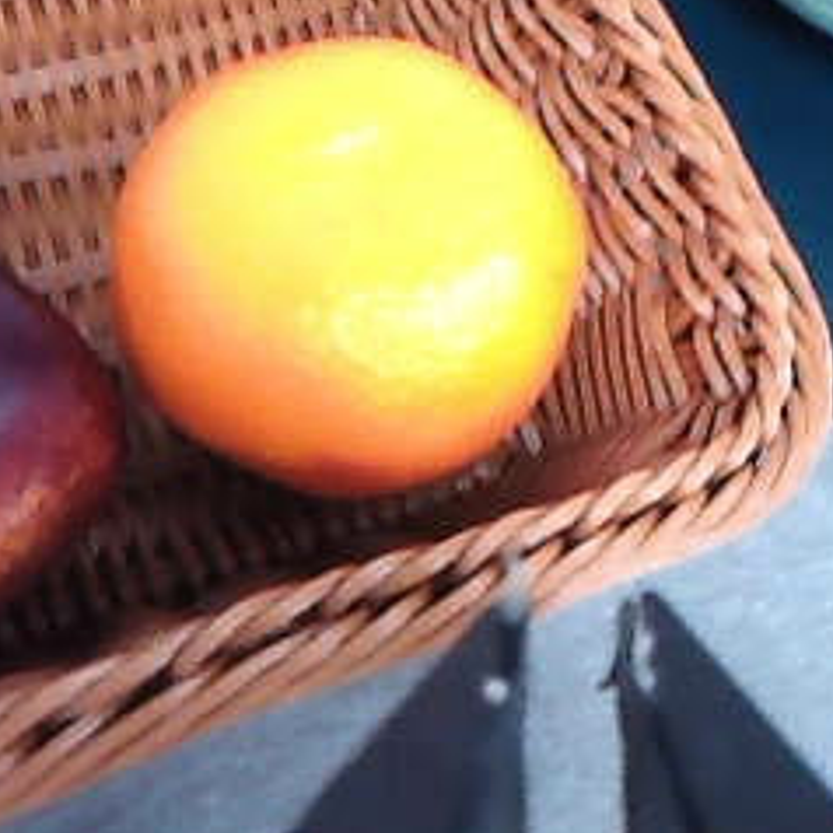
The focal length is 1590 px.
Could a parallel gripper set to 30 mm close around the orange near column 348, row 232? No
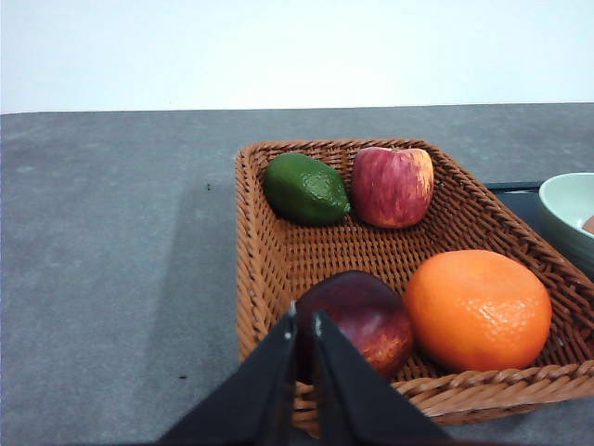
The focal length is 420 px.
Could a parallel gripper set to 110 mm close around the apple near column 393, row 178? Yes
